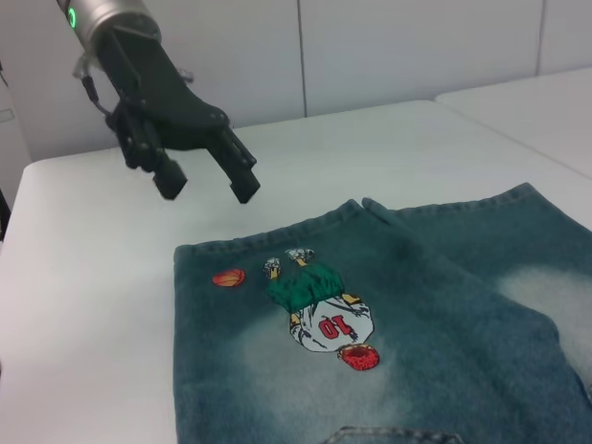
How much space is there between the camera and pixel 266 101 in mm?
845

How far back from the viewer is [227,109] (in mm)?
836

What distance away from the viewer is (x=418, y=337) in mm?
406

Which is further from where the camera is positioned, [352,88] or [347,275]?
[352,88]

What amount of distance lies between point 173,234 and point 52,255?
11.3 cm

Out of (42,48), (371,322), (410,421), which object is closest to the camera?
(410,421)

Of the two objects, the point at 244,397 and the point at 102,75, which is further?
the point at 102,75

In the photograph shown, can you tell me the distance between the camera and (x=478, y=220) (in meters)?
0.540

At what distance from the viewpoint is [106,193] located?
0.671 meters

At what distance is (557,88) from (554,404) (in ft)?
2.194

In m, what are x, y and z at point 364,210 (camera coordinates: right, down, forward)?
(0.067, -0.012, 0.566)

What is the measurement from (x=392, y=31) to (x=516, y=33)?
0.207 m

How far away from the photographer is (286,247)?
0.527 m

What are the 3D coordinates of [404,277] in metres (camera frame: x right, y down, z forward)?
(0.088, 0.045, 0.469)

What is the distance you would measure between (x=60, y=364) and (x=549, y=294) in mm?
359

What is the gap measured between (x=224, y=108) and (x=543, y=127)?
42.9 cm

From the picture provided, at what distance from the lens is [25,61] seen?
746 millimetres

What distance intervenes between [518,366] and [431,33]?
0.621 m

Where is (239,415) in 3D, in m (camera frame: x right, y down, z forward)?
(-0.035, 0.119, 0.358)

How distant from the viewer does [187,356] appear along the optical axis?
1.340ft

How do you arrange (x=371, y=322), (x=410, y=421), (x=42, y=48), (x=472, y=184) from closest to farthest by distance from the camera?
1. (x=410, y=421)
2. (x=371, y=322)
3. (x=472, y=184)
4. (x=42, y=48)

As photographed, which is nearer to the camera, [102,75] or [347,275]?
[347,275]

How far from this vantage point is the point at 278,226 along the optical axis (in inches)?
22.36
